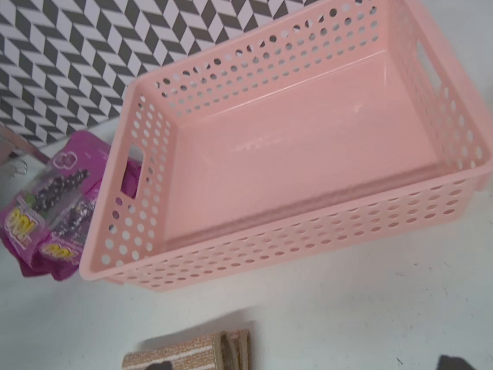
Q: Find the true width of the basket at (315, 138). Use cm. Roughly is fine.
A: 34
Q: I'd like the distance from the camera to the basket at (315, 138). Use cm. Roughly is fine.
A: 33
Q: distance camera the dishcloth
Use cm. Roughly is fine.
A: 23
